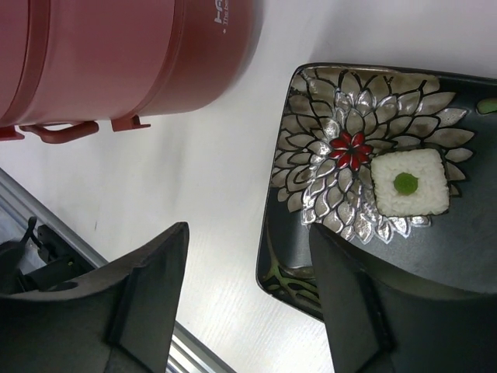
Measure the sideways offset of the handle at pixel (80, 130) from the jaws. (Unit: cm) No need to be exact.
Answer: left by 11 centimeters
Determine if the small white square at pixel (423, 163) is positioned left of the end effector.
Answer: no
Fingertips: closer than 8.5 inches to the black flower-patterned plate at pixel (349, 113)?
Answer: yes
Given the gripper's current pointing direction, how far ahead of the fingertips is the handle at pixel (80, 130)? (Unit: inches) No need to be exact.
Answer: 3 inches
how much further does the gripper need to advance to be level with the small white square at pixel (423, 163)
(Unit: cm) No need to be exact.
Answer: 4 centimeters
